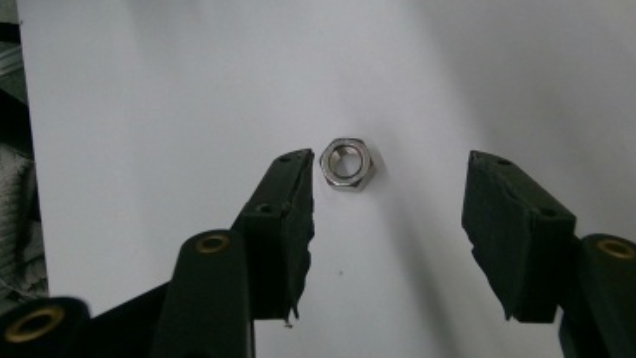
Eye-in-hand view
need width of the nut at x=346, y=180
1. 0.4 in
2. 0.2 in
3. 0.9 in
3. 0.9 in
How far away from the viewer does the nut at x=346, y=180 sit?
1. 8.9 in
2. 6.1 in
2. 6.1 in
